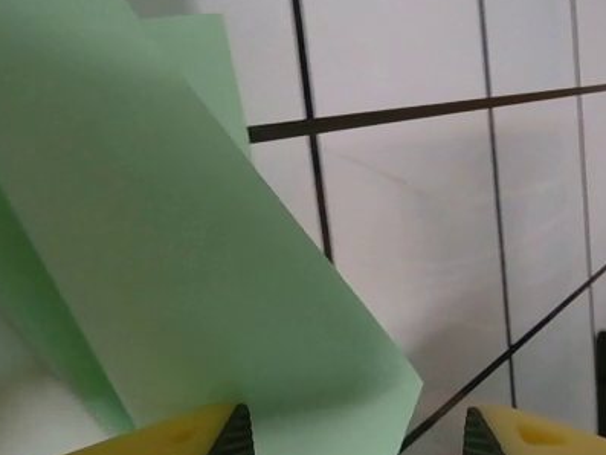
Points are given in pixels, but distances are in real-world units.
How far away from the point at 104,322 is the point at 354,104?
9.7 centimetres

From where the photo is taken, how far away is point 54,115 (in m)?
0.091

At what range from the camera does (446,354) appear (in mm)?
205

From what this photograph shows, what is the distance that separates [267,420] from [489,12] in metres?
0.181

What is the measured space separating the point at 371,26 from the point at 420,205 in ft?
0.188

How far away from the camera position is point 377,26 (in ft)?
0.565

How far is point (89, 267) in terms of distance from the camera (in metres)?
0.094

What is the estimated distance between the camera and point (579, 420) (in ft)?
0.995

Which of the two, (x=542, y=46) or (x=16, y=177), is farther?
(x=542, y=46)

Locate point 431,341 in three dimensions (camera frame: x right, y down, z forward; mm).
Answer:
(42, 37, 197)

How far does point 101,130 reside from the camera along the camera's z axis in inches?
3.66

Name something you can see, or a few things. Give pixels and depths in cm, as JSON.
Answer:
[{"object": "plane", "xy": [125, 226], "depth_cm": 9.4}]

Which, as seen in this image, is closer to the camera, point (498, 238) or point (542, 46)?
point (498, 238)

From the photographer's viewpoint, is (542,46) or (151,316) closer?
(151,316)

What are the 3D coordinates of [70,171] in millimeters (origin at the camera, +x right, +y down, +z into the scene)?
(-35, -8, 93)

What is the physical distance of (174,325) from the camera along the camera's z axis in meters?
0.095

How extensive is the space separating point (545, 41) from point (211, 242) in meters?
0.225

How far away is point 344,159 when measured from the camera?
163mm
